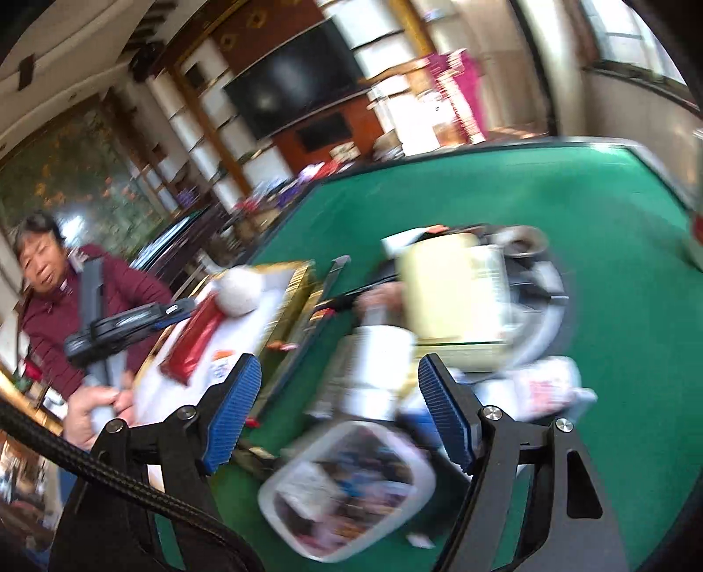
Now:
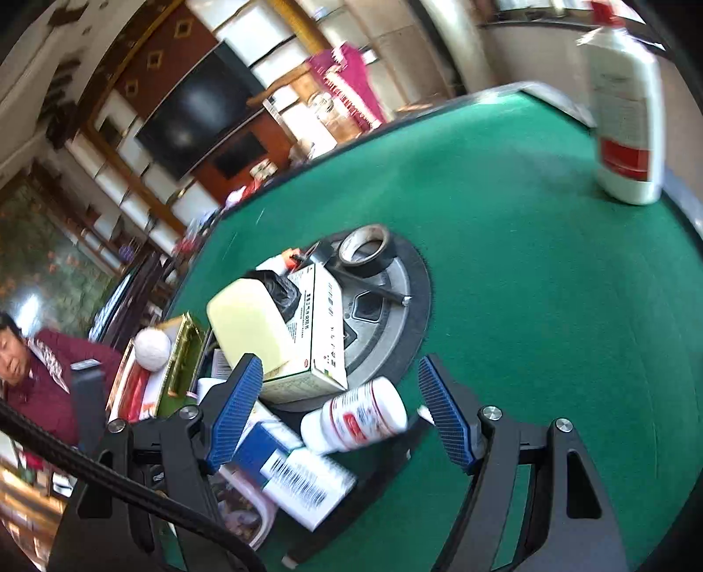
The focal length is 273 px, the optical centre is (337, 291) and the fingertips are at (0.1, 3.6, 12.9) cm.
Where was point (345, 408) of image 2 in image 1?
[529, 378]
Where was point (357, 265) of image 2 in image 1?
[516, 257]
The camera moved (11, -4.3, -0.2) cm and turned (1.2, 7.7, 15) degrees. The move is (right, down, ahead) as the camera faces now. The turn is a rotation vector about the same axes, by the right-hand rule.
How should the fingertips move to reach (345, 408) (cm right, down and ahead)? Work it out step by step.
Match in image 1: (529, 378)
Lens distortion: too large to triangulate
Depth by eye ≈ 14.0 cm
Right of the camera ≈ 0.4 cm
Down from the camera ≈ 6.5 cm
From the fingertips = (right, down, depth) - fingertips = (0.4, 6.5, 14.0) - (0.1, 3.6, 12.9) = (0.3, 2.9, 1.1) cm
Is that point where the fingertips would close? no
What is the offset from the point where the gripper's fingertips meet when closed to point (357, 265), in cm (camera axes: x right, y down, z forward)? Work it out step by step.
Match in image 1: (516, 257)
Lens distortion: too large to triangulate
Depth by eye ≈ 23.7 cm
Right of the camera = (x - centre x) * depth / focal length = (357 - 337) * 23.7 / 273 = 1.7 cm
Down from the camera = (y - centre y) * depth / focal length = (265 - 291) * 23.7 / 273 = -2.3 cm
From the fingertips = (right, down, depth) - fingertips = (1.7, -2.3, 23.7) - (0.1, 3.6, 12.9) = (1.6, -5.9, 10.8) cm
Is that point where the fingertips would close? no
